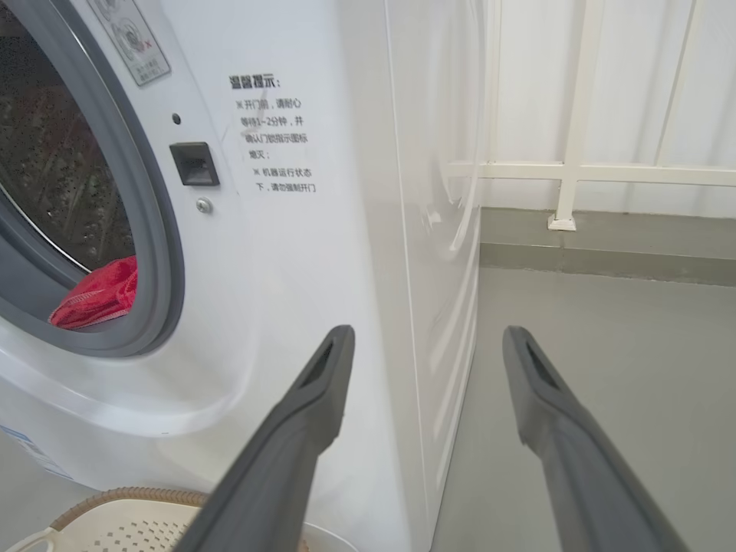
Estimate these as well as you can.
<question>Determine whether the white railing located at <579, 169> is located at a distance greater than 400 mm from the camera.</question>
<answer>Yes</answer>
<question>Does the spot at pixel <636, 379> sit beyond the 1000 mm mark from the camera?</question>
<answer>No</answer>
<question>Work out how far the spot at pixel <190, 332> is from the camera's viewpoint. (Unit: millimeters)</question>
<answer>The distance from the camera to the spot at pixel <190, 332> is 282 mm.</answer>
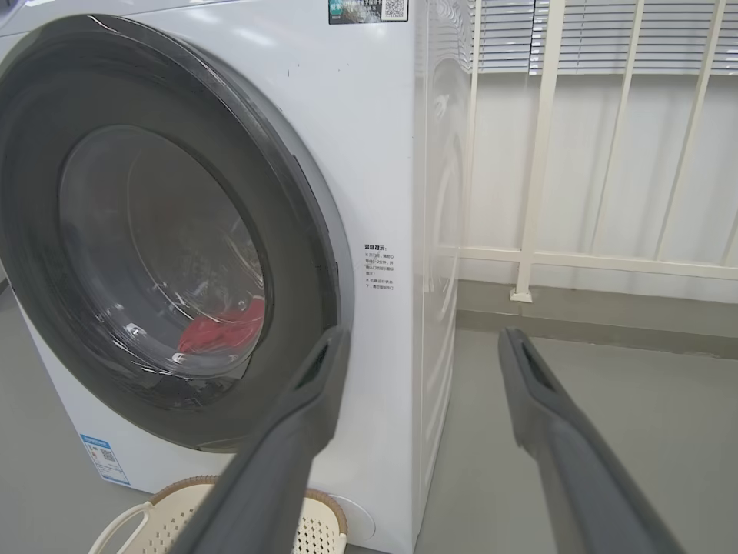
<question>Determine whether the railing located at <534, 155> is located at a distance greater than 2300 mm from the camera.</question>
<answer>No</answer>
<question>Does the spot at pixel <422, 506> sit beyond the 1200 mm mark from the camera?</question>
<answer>No</answer>
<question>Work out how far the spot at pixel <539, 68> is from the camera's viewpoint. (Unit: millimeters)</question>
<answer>The distance from the camera to the spot at pixel <539, 68> is 937 mm.</answer>
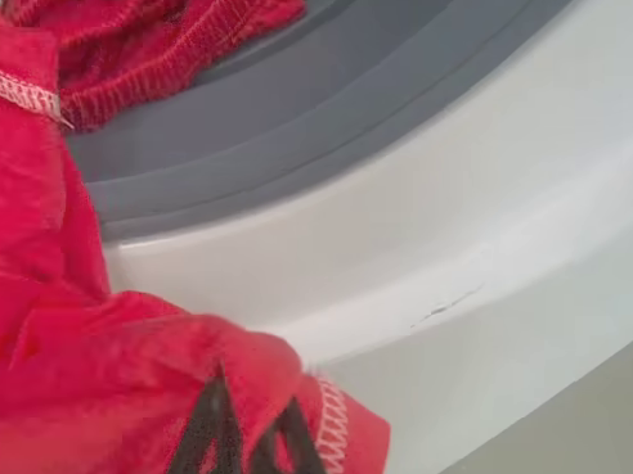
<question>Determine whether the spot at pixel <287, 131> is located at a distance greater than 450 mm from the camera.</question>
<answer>No</answer>
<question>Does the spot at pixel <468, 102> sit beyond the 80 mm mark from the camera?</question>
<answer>Yes</answer>
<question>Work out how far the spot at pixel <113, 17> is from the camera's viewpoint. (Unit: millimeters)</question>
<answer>The distance from the camera to the spot at pixel <113, 17> is 219 mm.</answer>
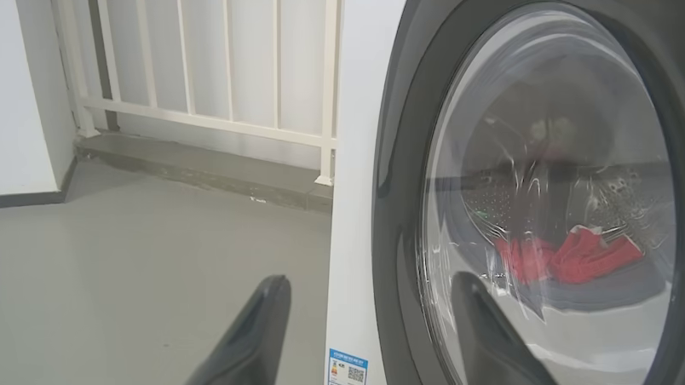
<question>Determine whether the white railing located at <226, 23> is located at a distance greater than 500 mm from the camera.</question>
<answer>Yes</answer>
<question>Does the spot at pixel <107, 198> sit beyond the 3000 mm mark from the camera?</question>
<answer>No</answer>
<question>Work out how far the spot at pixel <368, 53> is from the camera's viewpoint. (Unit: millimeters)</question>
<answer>The distance from the camera to the spot at pixel <368, 53> is 463 mm.</answer>
